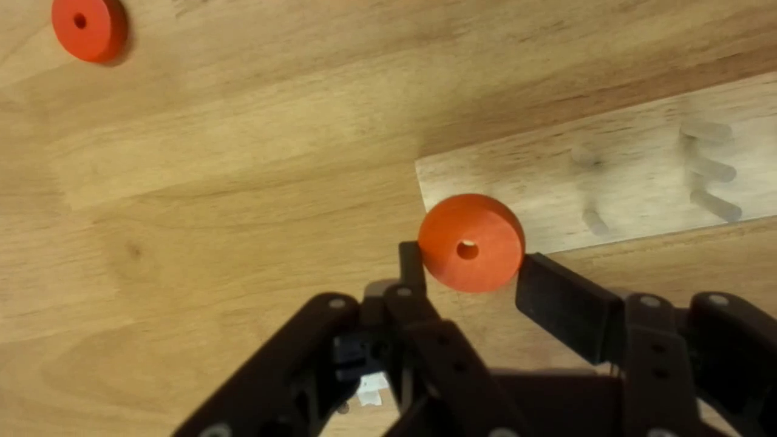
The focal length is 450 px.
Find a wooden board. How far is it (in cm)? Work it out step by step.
Location: (519, 169)
Endpoints: (594, 115), (624, 239)
Apparent span = sqrt((624 - 594)^2 + (239 - 115)^2) = 128 px
Actual span ≈ 5.3 cm
Depth = focal length * actual span / apparent span = 450 * 5.3 / 128 = 18.6 cm
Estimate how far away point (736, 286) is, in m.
0.193
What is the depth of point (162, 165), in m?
0.244
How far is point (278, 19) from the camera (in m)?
0.209
